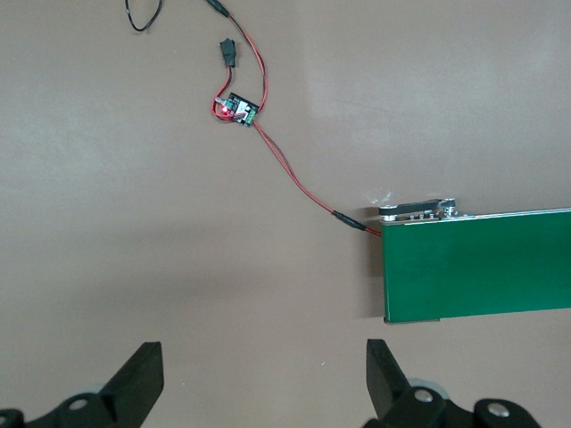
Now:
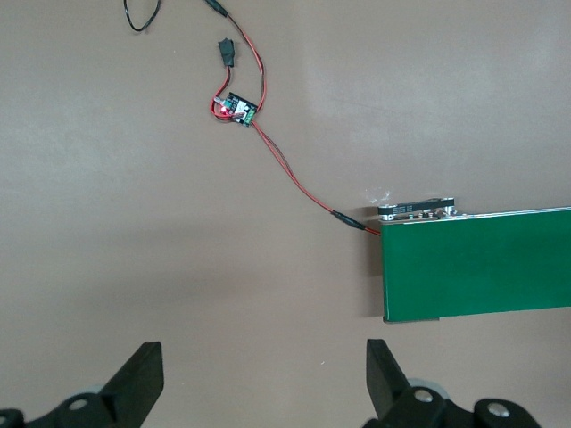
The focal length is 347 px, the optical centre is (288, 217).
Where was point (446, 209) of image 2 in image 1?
[447, 209]
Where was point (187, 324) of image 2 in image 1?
[188, 324]
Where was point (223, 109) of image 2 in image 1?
[224, 109]
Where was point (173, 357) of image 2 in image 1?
[173, 357]
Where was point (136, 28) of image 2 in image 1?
[138, 29]
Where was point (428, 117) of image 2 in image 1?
[429, 118]
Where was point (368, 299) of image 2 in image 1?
[368, 299]
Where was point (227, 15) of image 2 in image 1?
[229, 15]
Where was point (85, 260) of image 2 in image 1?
[85, 260]
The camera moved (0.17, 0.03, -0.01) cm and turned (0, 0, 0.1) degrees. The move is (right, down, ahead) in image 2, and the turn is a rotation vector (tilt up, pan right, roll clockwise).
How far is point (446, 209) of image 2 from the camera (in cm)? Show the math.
In image 1: (447, 209)
Lens distortion: small
With the camera's turn undone = (447, 209) rotated by (0, 0, -0.1) degrees = (447, 209)
Parallax in x = 447 − 446 = 1 px, too small to triangulate
Estimated depth ≈ 52.2 cm
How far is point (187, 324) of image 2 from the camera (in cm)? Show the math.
In image 1: (188, 324)
Lens distortion: small
With the camera's turn undone = (188, 324) rotated by (0, 0, -0.1) degrees = (188, 324)
Parallax in x = 188 − 187 = 1 px, too small to triangulate
Estimated depth ≈ 59.1 cm
